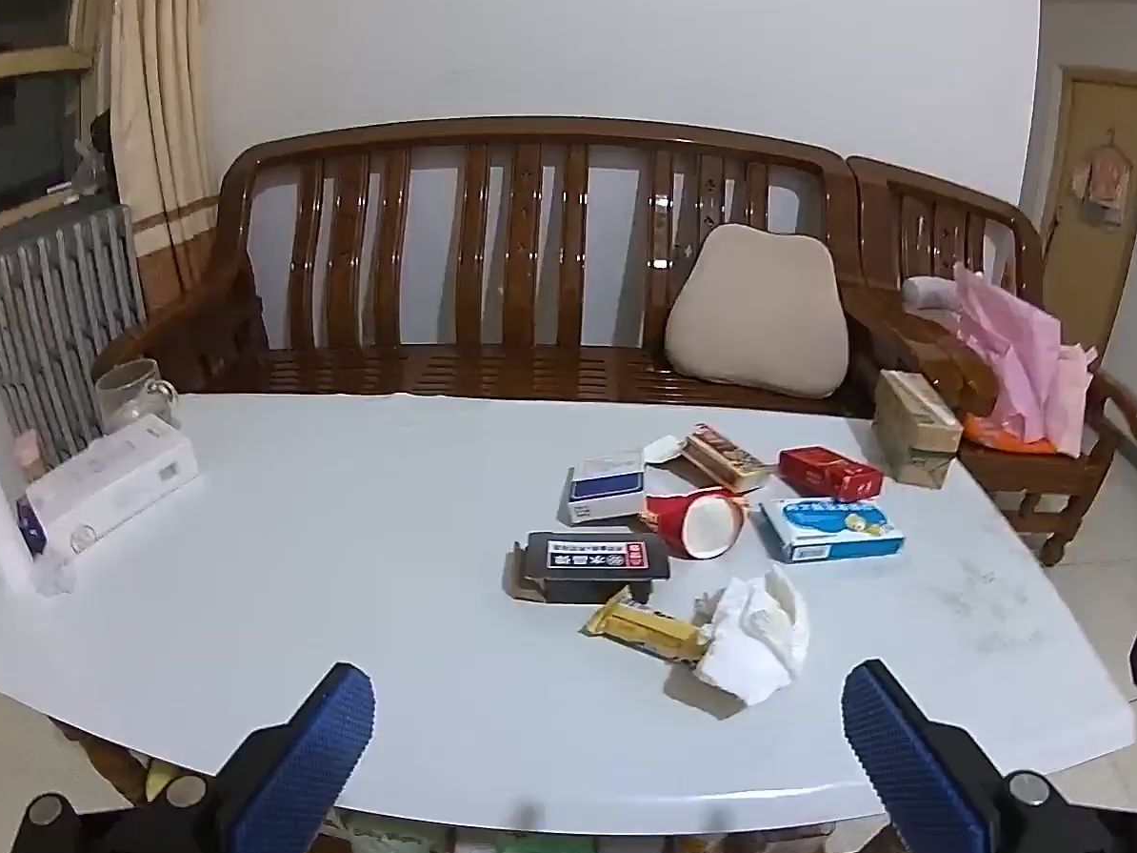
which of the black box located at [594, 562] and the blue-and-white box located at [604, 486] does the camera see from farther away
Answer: the blue-and-white box
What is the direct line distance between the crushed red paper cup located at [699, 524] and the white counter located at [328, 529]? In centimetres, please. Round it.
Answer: about 30 cm
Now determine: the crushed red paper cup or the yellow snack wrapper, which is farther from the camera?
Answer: the crushed red paper cup
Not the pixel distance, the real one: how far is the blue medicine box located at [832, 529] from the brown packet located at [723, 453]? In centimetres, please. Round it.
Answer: about 12 cm
